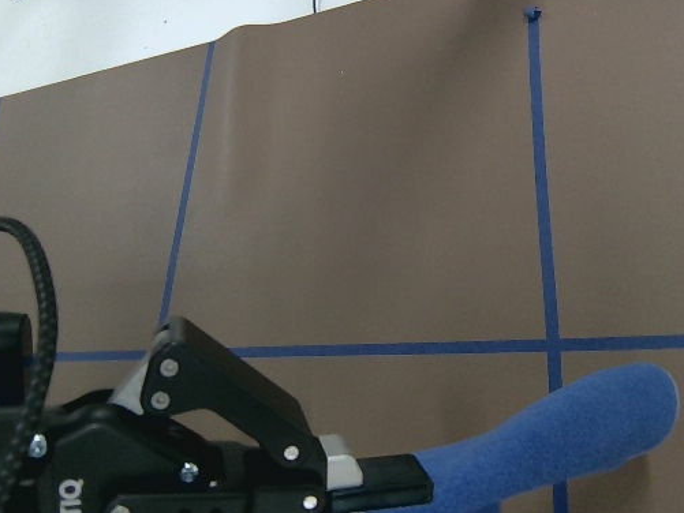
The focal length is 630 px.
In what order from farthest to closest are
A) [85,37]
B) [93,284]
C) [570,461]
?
[85,37]
[93,284]
[570,461]

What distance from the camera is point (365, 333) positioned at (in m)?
0.574

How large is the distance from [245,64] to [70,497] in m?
0.634

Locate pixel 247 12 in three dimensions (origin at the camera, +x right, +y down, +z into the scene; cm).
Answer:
(-14.3, -37.2, 95.2)

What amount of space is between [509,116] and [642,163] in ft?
0.414

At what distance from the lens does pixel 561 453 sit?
32.5 cm

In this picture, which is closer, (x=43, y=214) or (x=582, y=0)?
(x=582, y=0)

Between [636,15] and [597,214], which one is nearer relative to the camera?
[597,214]

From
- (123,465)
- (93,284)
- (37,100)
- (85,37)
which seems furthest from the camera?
(85,37)

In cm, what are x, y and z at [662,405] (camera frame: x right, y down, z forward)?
(18.2, 8.5, 35.7)

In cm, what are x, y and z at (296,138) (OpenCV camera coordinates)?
(-4.9, -12.9, 68.7)

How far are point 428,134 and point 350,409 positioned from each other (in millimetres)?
272

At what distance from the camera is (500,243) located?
545 millimetres

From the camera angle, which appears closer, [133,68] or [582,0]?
[582,0]

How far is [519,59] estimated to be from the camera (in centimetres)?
59.6

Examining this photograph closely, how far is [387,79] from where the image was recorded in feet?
2.160

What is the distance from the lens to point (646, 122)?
52.2 cm

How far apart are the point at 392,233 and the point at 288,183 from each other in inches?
5.56

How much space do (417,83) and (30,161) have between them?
568 millimetres

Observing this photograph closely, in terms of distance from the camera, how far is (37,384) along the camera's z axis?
198 millimetres

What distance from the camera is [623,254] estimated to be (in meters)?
0.496

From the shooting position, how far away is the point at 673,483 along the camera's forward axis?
0.433m

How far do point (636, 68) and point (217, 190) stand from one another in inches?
17.45
